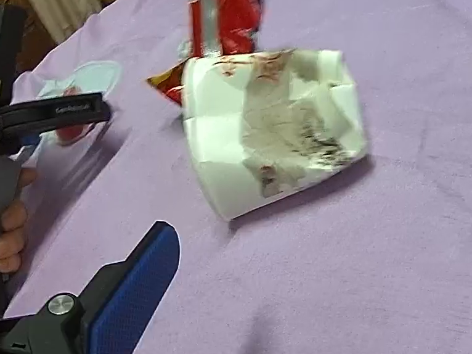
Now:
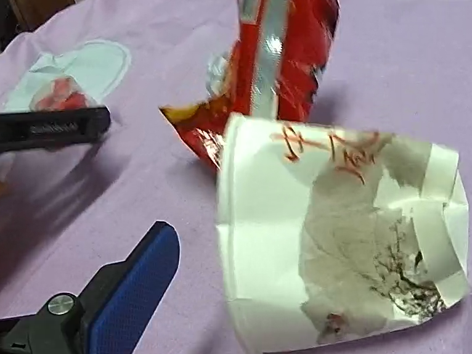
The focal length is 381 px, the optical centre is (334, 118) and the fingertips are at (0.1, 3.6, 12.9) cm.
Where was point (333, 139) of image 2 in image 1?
[254, 57]
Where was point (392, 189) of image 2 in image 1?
[299, 86]
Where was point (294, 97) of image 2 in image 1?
[235, 50]
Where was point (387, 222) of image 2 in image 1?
[299, 106]
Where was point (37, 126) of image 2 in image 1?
[60, 107]
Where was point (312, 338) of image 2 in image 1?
[257, 190]
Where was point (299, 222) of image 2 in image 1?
[238, 113]
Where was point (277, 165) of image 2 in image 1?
[219, 80]
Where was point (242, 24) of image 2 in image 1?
[190, 6]
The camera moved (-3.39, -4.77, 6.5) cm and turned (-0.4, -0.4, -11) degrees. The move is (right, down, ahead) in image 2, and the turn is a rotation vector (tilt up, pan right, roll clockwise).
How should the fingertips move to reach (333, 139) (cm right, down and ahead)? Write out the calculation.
Same point in image 1: (254, 57)
Lens distortion: small
Without the rotation = (254, 57) rotated by (0.4, 0.4, 11) degrees = (270, 40)
Shift in y = 40 - 139 = -99 px
Pixels from centre = 40 - 118 = -78 px
Depth = (focal length * move down - pixels from centre * move ahead) / shift = (381 * (-4.77) - (-78) * 6.5) / (-99) = (-1817.37 - (-507)) / (-99) = -1310.37 / (-99) = 13.2 cm
Right of the camera = (x - centre x) * depth / focal length = (333 - 334) * 13.2 / 381 = 0.0 cm
Down from the camera = (y - centre y) * depth / focal length = (139 - 118) * 13.2 / 381 = 0.7 cm
Offset = (right, down, depth) - fingertips = (0.0, 0.7, 13.2) - (0.1, 3.6, 12.9) = (-0.1, -2.9, 0.3) cm
Would closing now pinch that exact spot? no
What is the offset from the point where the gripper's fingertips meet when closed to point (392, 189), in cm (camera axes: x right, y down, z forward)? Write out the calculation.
Same point in image 1: (299, 86)
Lens distortion: small
Without the rotation = (299, 86) rotated by (0.4, 0.4, 11) degrees = (309, 78)
Shift in y = 78 - 189 = -111 px
Pixels from centre = 78 - 118 = -40 px
Depth = (focal length * move down - pixels from centre * move ahead) / shift = (381 * (-4.77) - (-40) * 6.5) / (-111) = (-1817.37 - (-260)) / (-111) = -1557.37 / (-111) = 14.0 cm
Right of the camera = (x - centre x) * depth / focal length = (392 - 334) * 14.0 / 381 = 2.1 cm
Down from the camera = (y - centre y) * depth / focal length = (189 - 118) * 14.0 / 381 = 2.6 cm
Offset = (right, down, depth) - fingertips = (2.1, 2.6, 14.0) - (0.1, 3.6, 12.9) = (2.0, -1.0, 1.1) cm
Would closing now pinch that exact spot? maybe
